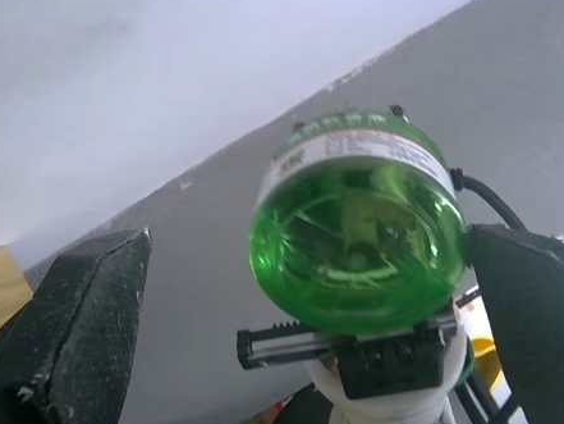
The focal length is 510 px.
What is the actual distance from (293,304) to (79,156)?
32.0cm

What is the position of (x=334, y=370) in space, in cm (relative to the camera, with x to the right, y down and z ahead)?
(1.9, 5.8, 18.9)

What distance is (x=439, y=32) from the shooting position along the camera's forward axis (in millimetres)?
640

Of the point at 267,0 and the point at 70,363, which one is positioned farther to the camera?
the point at 267,0

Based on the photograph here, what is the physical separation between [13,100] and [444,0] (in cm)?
50.8

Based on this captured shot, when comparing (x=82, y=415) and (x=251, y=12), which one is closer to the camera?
(x=82, y=415)

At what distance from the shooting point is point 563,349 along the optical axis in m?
0.07

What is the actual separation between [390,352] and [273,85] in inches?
15.29

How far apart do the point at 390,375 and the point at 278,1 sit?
0.24 m

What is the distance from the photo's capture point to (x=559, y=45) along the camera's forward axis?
2.174 feet

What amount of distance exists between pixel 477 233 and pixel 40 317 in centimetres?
8.1

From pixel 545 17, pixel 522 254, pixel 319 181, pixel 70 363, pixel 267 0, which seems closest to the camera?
pixel 70 363

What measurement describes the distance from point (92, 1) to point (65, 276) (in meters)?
0.18

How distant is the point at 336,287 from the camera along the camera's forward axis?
0.12 m

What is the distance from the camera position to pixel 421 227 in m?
0.11

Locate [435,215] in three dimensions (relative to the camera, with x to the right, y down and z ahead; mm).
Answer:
(32, 1, 108)

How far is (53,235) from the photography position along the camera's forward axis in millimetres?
592

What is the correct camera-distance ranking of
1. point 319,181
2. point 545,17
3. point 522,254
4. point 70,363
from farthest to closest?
point 545,17 > point 319,181 > point 522,254 > point 70,363

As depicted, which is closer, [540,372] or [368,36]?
[540,372]

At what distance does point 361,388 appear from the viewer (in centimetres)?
18.3

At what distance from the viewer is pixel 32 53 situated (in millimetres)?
223

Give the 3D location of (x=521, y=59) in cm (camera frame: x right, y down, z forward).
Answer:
(31.1, -19.8, 66.3)

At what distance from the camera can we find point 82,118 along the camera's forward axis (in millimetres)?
318
